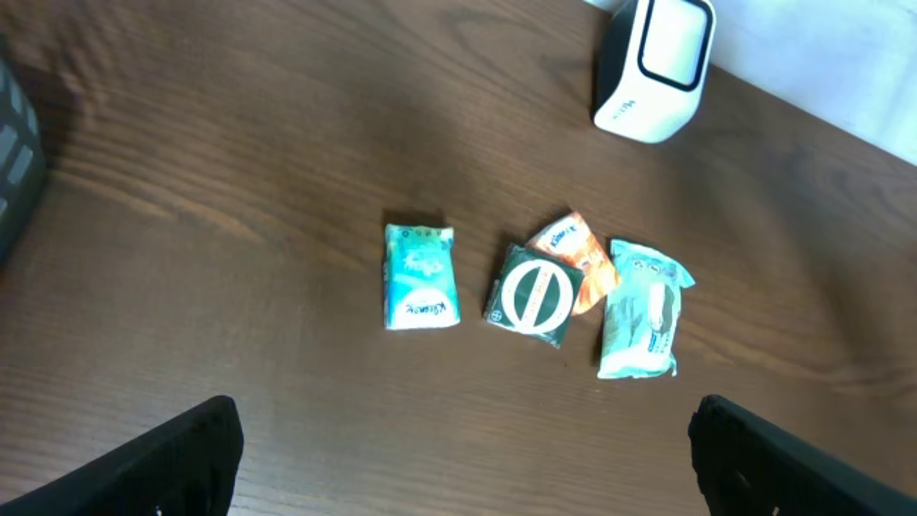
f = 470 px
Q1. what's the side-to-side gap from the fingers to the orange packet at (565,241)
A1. That's 8.5 centimetres to the right.

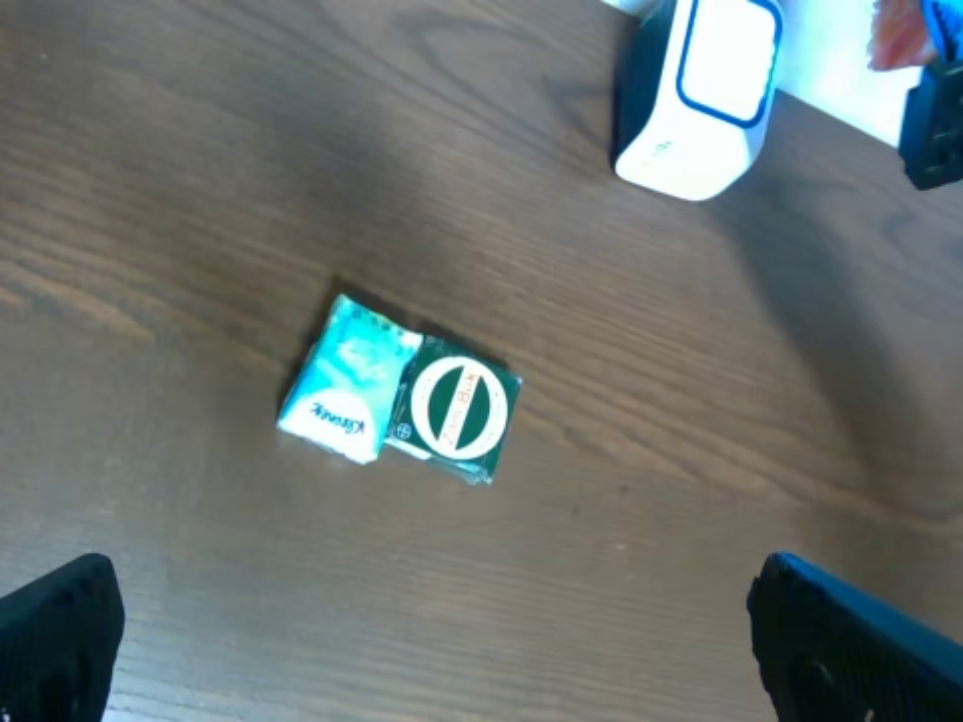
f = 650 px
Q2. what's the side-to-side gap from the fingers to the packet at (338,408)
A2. That's 4.7 centimetres to the left.

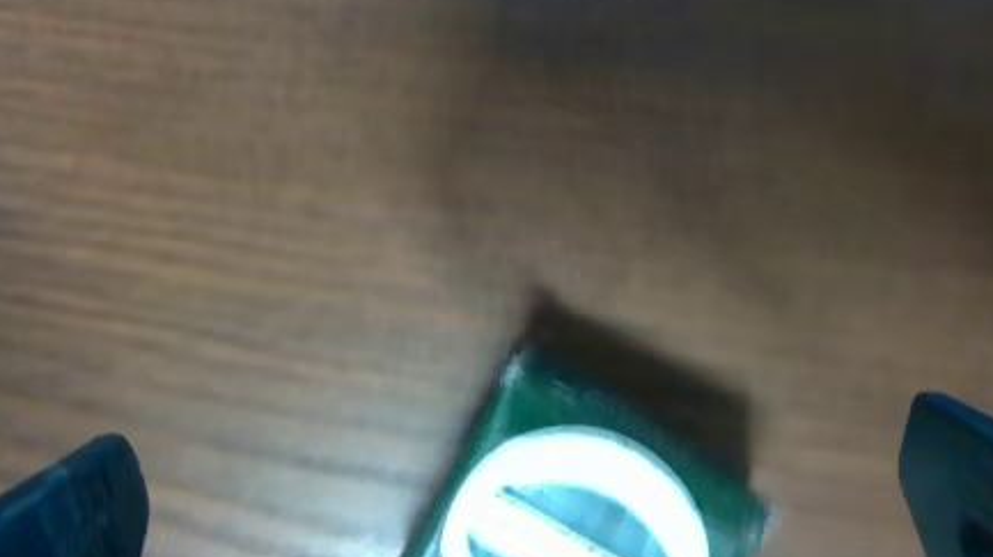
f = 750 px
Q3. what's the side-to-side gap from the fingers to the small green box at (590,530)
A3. That's 1.9 centimetres to the right.

